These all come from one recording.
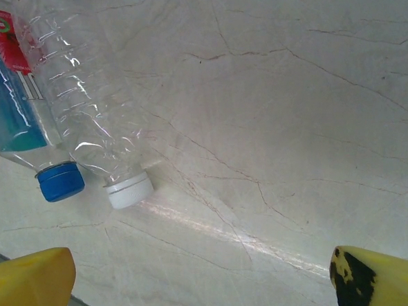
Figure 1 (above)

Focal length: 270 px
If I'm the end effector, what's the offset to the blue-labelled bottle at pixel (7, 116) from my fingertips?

Left: 0.138m, then up: 0.014m, then forward: 0.118m

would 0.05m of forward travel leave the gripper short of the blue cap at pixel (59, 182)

Yes

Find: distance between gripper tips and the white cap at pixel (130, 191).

0.106m

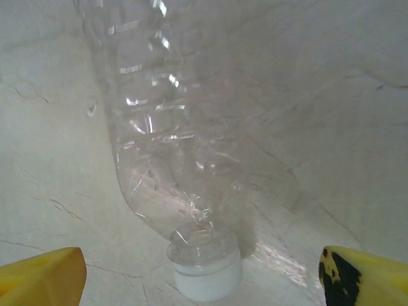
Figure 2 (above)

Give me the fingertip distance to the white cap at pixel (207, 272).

0.022m

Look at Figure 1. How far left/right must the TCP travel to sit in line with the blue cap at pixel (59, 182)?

Left: 0.104m

